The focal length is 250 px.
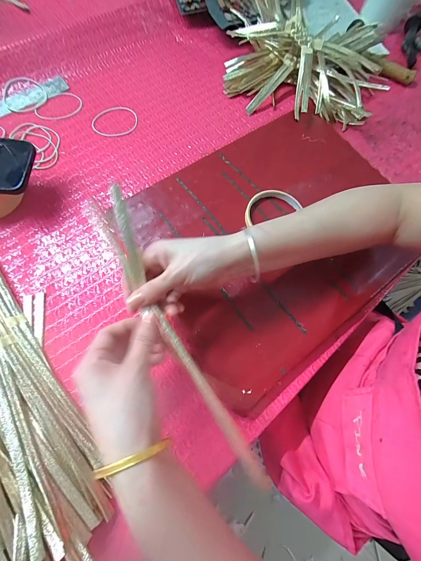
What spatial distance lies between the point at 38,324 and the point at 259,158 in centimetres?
37.8

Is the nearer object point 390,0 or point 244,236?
point 244,236

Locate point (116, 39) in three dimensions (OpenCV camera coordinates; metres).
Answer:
(-0.173, -0.444, 0.458)

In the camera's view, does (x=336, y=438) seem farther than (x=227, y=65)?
No

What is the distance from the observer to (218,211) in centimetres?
35.2

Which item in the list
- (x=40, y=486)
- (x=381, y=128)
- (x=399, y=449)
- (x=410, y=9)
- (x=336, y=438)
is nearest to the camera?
(x=399, y=449)

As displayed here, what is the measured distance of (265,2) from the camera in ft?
1.514

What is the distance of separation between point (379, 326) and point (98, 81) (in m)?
0.624

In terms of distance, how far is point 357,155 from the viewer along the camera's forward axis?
0.418 m

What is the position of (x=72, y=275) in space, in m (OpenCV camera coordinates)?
(-0.181, -0.007, 0.326)

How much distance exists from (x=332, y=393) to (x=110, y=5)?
2.479 feet

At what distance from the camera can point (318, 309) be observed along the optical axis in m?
0.321

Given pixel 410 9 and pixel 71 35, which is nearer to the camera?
pixel 71 35

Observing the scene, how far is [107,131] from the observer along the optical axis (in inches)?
16.00

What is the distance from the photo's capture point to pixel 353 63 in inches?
17.04

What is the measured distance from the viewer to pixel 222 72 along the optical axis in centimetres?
46.8

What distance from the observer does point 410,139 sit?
1.447 ft

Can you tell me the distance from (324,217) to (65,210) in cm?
34.1

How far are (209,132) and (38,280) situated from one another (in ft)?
1.151

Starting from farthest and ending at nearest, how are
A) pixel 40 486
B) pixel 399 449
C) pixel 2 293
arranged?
pixel 2 293 > pixel 40 486 > pixel 399 449

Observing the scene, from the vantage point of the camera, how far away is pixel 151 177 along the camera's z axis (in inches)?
15.15

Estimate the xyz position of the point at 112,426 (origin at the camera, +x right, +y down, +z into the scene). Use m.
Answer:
(-0.063, 0.094, 0.161)

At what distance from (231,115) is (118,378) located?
18.00 inches
